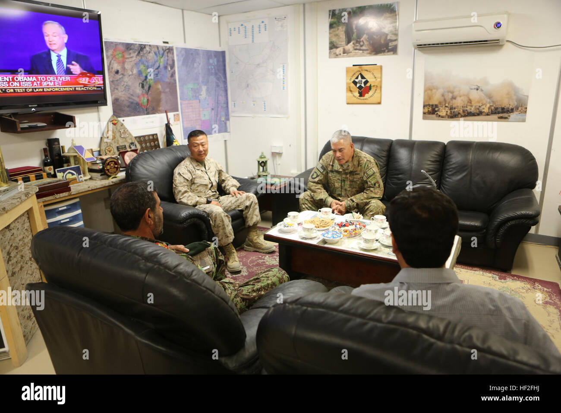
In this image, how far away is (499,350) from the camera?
31.6 inches

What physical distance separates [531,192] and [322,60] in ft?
8.36

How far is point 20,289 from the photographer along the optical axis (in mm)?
2387

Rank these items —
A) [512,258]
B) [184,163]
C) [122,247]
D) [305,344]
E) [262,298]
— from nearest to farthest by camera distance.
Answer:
1. [305,344]
2. [122,247]
3. [262,298]
4. [512,258]
5. [184,163]

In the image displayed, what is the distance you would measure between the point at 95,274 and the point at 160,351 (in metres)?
0.36

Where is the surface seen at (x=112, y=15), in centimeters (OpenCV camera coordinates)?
(-162, -184, 376)

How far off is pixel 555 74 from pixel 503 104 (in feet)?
1.45

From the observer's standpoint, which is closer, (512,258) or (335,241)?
(335,241)

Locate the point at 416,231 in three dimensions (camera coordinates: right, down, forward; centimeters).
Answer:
(40, 7, 116)

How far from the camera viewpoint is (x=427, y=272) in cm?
117

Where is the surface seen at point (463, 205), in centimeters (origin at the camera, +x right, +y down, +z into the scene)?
(171, -1, 364)

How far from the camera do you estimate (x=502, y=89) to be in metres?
3.61

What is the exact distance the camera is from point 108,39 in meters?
3.74

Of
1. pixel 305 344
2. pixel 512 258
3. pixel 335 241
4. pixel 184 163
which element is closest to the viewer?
pixel 305 344

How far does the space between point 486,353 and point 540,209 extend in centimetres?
351

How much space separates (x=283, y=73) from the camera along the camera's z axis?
473cm

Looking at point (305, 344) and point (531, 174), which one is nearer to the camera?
point (305, 344)

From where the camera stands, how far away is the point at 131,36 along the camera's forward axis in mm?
3959

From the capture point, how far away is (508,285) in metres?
2.96

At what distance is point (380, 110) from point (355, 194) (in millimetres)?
1212

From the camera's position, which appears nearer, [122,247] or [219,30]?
[122,247]

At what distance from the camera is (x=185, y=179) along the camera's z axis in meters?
3.64

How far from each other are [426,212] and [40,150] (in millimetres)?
3395
